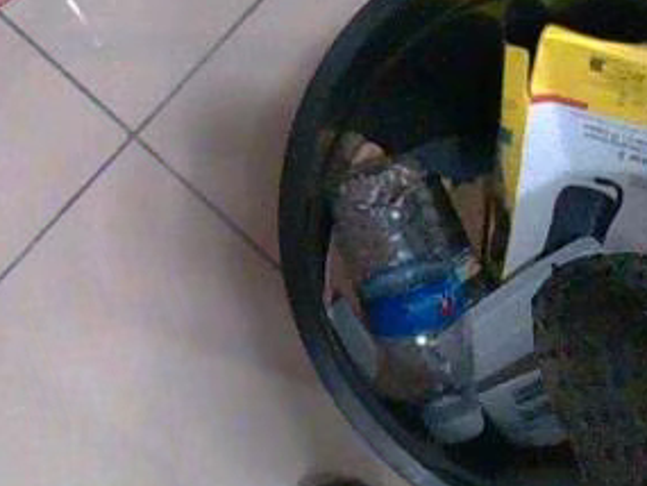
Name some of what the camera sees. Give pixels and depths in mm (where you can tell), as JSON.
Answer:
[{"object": "yellow-and-white box", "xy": [625, 153], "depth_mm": 488}, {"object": "clear plastic bottle", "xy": [398, 278]}]

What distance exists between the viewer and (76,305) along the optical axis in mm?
629

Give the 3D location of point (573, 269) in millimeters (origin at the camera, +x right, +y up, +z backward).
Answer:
(26, -3, -104)

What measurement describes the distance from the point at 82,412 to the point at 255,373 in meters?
0.121

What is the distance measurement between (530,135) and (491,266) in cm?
9.1

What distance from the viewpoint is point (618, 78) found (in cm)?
45.5

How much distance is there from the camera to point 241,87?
0.651 m

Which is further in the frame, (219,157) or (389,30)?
(219,157)

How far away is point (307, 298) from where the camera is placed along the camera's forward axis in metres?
0.444

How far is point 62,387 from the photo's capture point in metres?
0.619

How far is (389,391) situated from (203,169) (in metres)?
0.217

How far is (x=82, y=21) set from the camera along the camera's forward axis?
0.658m

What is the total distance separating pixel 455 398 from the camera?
1.677ft

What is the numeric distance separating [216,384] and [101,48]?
0.254 meters

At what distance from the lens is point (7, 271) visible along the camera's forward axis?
632mm

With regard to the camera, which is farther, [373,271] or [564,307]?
[373,271]

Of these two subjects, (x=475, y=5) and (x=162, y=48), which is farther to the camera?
(x=162, y=48)

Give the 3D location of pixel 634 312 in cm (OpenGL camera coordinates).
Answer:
(2.9, -0.7, -9.3)
